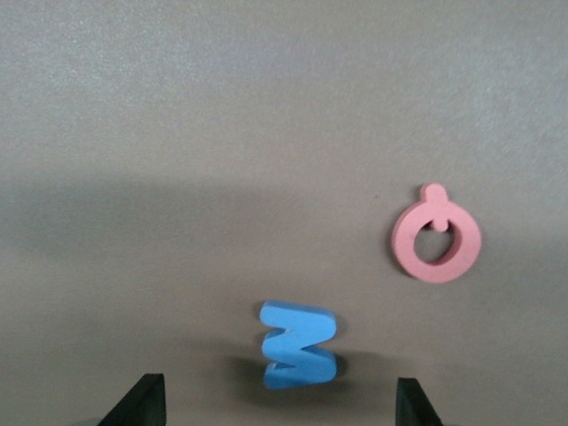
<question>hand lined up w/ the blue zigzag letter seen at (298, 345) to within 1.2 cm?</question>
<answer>no</answer>
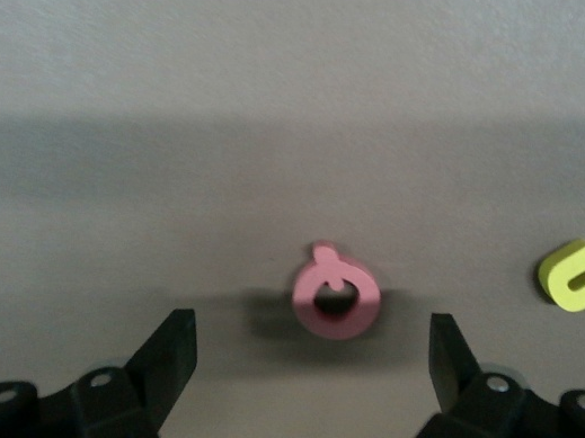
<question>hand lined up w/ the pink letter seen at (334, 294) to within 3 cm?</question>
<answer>yes</answer>
